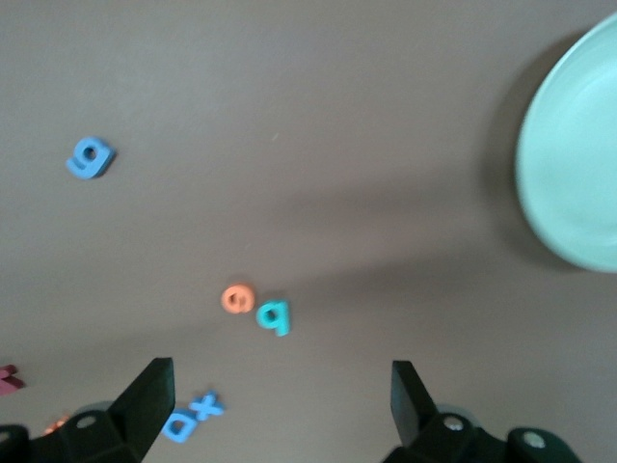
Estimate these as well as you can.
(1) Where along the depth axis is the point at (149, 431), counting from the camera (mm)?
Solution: From the viewpoint of this photo, the point at (149, 431) is 126 millimeters away.
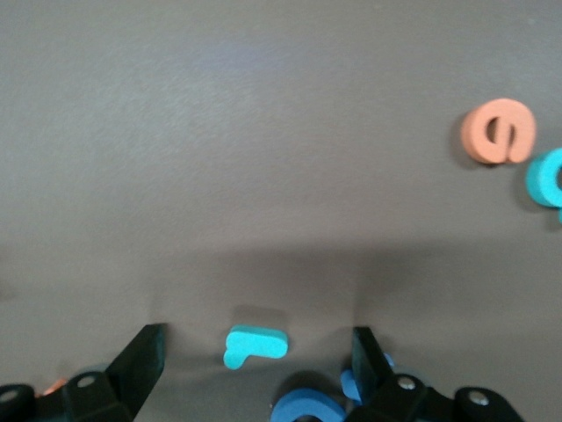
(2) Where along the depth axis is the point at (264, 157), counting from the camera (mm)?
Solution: From the viewpoint of this photo, the point at (264, 157) is 144 millimeters away.
